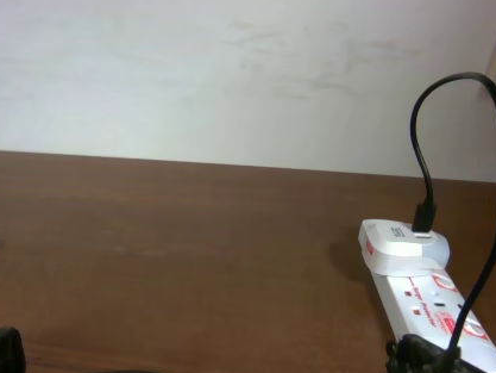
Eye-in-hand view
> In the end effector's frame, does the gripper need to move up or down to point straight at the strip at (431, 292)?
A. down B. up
A
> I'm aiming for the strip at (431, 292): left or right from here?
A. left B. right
B
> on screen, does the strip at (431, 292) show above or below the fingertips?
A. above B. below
A
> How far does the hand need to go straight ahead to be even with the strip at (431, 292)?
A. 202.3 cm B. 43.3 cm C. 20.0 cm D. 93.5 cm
C
